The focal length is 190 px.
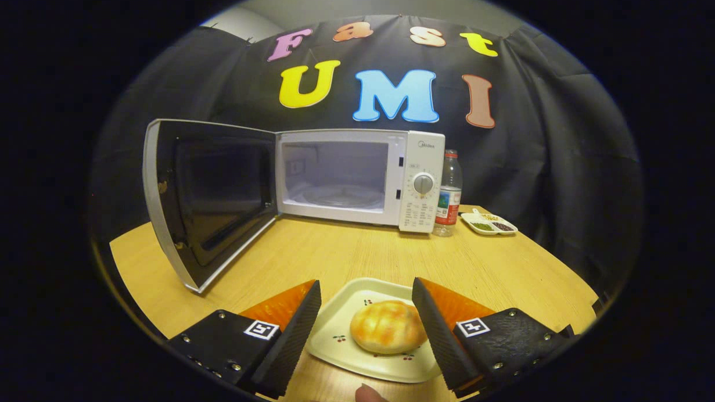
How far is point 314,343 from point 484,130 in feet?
2.891

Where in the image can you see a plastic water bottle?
(449,194)

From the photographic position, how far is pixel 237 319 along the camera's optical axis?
62 millimetres

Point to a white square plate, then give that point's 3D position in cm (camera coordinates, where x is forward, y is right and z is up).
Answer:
(338, 334), at (14.8, -2.1, -15.5)

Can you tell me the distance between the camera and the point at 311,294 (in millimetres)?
113

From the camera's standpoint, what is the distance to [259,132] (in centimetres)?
31.6

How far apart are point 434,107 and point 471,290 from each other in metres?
0.712

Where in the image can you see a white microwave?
[417, 180]

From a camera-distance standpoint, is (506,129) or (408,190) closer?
(408,190)

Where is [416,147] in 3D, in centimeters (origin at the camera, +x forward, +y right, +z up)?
(34.9, 11.4, 12.1)

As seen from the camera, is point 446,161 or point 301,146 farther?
point 301,146

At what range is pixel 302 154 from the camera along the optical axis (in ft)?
1.478

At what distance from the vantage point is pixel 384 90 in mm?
635

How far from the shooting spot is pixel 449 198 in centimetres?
38.0

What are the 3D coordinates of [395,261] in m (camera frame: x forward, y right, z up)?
(0.300, 0.064, -0.117)

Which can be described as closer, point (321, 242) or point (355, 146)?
point (321, 242)

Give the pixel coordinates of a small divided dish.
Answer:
(489,223)

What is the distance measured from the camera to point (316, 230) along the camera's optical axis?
0.400 metres

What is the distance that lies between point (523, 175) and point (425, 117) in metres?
0.509

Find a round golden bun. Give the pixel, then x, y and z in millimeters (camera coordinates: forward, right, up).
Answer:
(388,326), at (114, 22, -111)

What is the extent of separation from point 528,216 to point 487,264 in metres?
0.630

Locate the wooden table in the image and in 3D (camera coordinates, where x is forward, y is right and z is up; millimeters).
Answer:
(338,252), at (324, -34, -105)

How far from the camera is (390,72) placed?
60.8 centimetres
